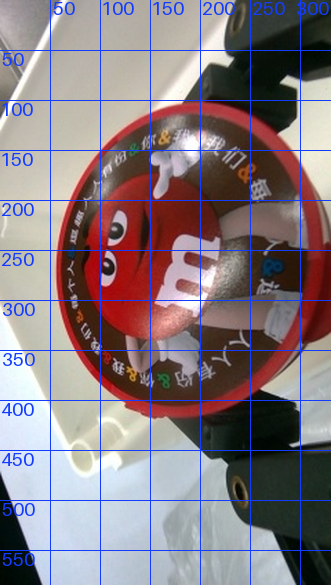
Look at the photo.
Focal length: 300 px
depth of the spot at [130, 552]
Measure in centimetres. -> Somewhere near 25.6 cm.
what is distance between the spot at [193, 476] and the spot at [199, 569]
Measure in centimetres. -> Straight line: 7.3 cm.
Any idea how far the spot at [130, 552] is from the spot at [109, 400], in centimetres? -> Roughly 16.3 cm.
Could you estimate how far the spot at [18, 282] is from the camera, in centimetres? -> I'd estimate 20.5 cm.
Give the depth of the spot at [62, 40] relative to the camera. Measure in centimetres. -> The depth is 15.5 cm.
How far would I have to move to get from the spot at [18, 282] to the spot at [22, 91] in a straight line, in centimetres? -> My estimate is 11.4 cm.
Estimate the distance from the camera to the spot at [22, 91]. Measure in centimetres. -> About 16.5 cm from the camera.
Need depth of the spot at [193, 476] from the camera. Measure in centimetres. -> The spot at [193, 476] sits about 21.8 cm away.
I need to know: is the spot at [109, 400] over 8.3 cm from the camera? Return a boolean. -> true
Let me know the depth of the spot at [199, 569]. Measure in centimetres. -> The camera is 22.3 cm from the spot at [199, 569].
